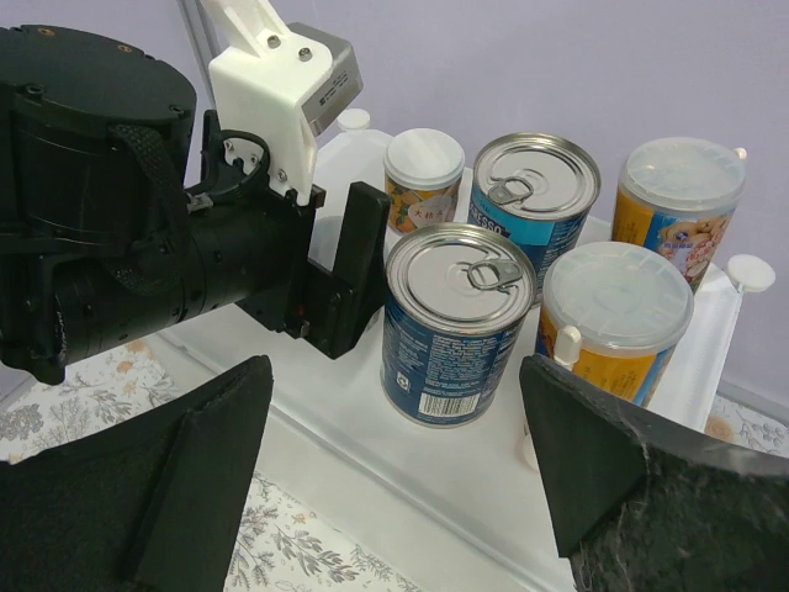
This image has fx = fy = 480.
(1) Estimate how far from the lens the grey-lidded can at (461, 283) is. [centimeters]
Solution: 27.5 centimeters
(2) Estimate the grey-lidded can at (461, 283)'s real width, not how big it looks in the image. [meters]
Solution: 0.076 meters
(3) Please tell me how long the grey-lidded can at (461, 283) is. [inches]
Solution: 5.2 inches
